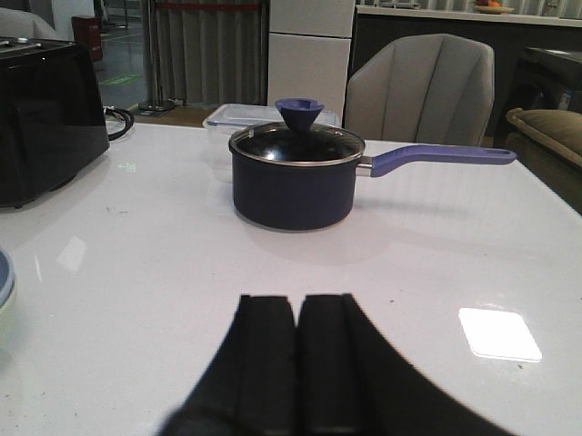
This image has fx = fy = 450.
Q: Camera distance of point x=458, y=104?
(A) 1016 mm (B) 1456 mm
A: (B)
Q: Camera distance of point x=508, y=190?
(A) 712 mm (B) 2181 mm (C) 1034 mm (D) 1502 mm
A: (A)
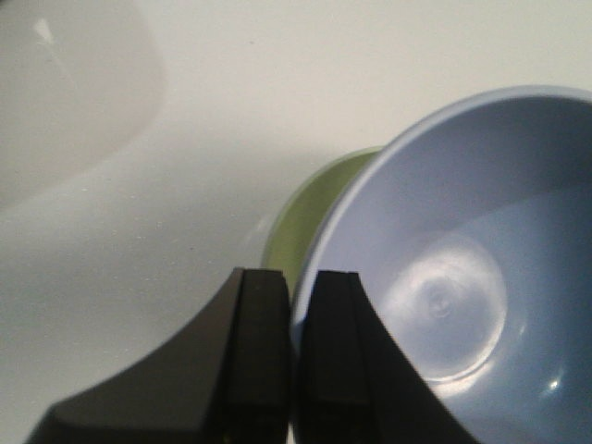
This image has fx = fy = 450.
Q: Camera distance of point x=221, y=126?
(A) 130 mm (B) 268 mm
A: (B)
Q: Camera distance of point x=427, y=28?
(A) 190 mm (B) 300 mm
A: (B)
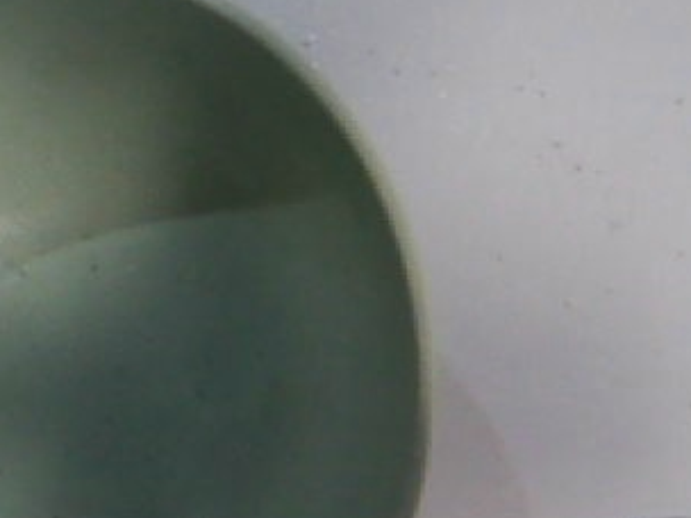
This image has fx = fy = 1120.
Q: Camera distance of point x=294, y=444?
(A) 217 mm (B) 102 mm (C) 990 mm (D) 464 mm
A: (A)
Q: Camera distance of point x=182, y=307?
(A) 229 mm (B) 463 mm (C) 935 mm (D) 1890 mm
A: (A)
